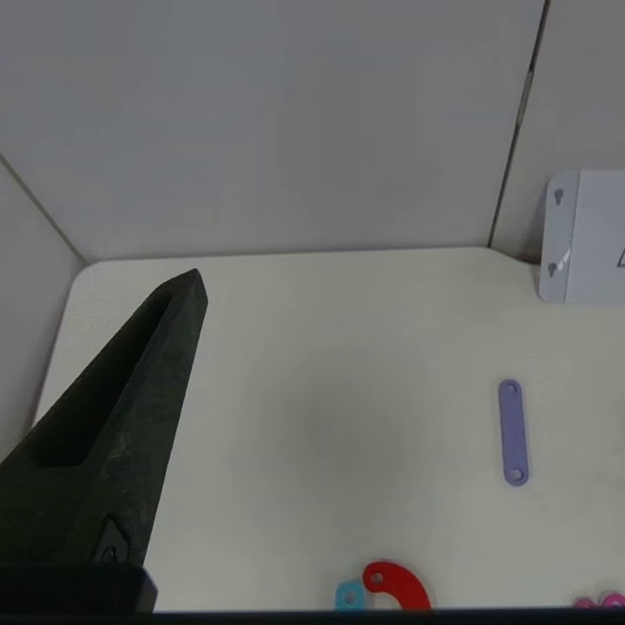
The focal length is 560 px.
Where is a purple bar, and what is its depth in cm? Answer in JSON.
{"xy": [513, 430], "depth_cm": 45.3}
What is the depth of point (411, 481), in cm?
44.1
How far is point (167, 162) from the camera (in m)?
0.459
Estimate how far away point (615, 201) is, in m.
0.483
